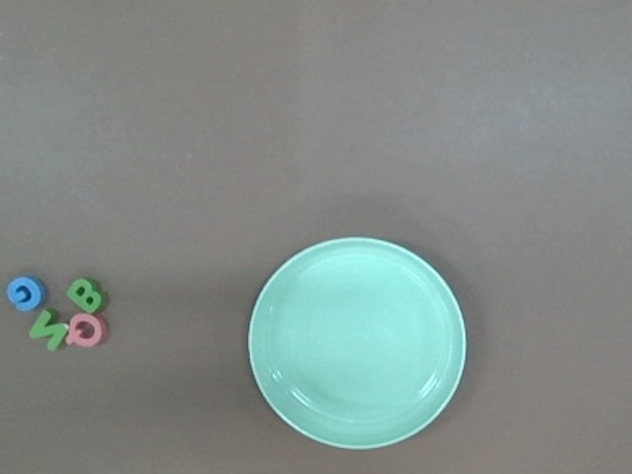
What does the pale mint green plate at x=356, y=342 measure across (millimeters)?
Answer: 197
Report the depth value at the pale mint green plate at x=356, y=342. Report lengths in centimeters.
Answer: 59.7
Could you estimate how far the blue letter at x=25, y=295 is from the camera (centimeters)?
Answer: 59.3
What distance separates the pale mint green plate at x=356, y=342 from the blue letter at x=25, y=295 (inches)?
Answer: 12.5
